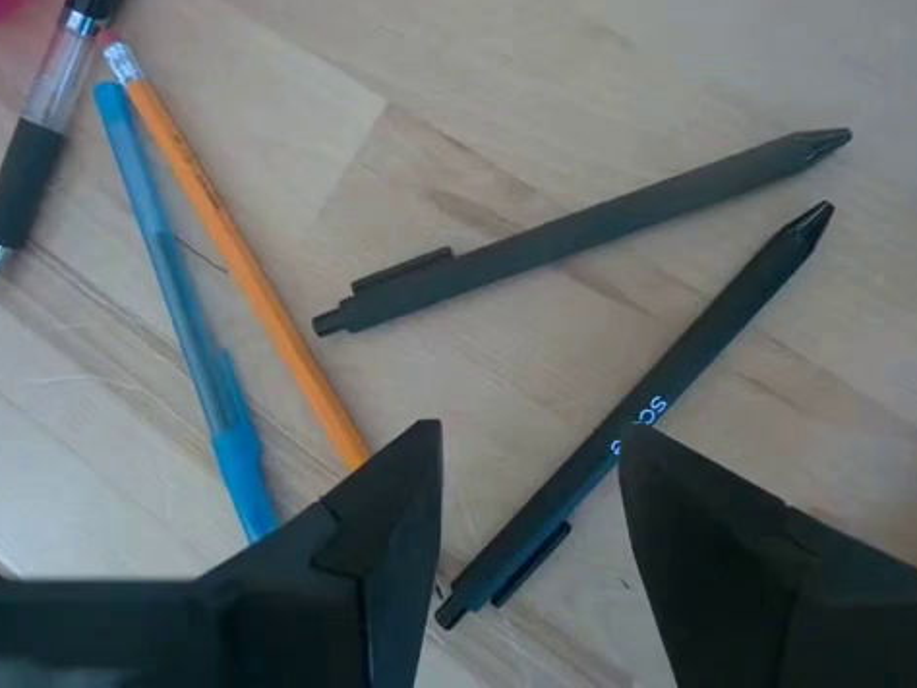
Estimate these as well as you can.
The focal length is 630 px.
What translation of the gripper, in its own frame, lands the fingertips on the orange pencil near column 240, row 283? left by 0.080 metres; up by 0.008 metres; forward by 0.080 metres
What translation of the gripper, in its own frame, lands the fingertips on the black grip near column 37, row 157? left by 0.146 metres; up by 0.042 metres; forward by 0.102 metres
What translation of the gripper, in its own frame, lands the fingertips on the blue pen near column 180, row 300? left by 0.099 metres; up by 0.002 metres; forward by 0.081 metres
